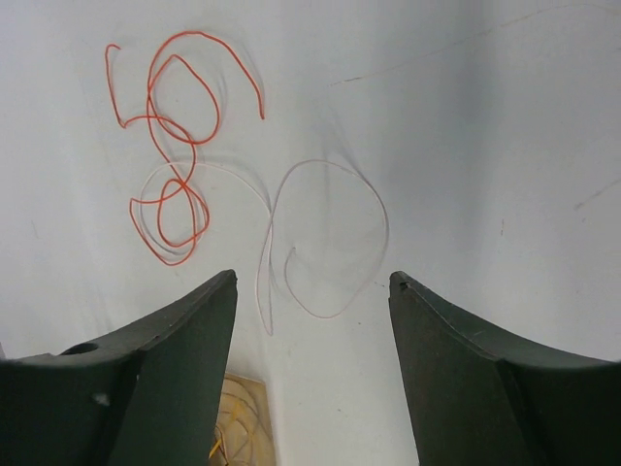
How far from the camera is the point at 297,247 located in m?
0.300

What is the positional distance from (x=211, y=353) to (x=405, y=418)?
23.1 centimetres

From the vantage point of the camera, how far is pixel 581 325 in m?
0.217

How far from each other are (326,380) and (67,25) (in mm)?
416

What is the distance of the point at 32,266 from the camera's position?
53.0 centimetres

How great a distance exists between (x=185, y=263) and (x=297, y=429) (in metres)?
0.189

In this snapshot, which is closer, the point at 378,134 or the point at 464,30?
the point at 464,30

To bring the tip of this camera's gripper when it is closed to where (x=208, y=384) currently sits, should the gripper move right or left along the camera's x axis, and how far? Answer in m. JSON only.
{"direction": "left", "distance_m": 0.030}

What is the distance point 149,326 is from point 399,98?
0.663 feet

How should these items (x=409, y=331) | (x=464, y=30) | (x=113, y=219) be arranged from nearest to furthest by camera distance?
(x=409, y=331) < (x=464, y=30) < (x=113, y=219)

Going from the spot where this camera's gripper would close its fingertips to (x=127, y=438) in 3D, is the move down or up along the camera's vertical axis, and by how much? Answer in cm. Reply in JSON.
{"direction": "down", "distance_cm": 1.9}

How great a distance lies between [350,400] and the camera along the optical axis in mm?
313

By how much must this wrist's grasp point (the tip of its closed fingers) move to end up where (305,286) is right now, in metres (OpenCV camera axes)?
(-0.007, 0.024, 0.157)

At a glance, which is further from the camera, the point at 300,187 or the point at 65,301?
the point at 65,301

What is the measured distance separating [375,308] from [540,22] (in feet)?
0.649

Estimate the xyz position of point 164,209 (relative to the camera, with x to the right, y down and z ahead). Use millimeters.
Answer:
(-145, -25, 364)

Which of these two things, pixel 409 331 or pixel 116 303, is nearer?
pixel 409 331

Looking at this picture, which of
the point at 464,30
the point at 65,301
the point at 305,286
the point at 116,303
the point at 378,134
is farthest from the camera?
the point at 65,301

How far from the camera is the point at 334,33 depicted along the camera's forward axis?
24.4cm

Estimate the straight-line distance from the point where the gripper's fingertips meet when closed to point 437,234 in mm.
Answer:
126

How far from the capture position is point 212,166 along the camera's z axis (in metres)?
0.321

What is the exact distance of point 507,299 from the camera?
0.233 meters

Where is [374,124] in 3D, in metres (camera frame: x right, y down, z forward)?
(0.038, -0.072, 0.247)

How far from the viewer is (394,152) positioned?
0.804 feet

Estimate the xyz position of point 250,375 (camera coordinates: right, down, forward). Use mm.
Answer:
(-62, 134, 364)

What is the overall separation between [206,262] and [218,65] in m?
0.171

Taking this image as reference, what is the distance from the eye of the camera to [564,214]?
0.208 metres
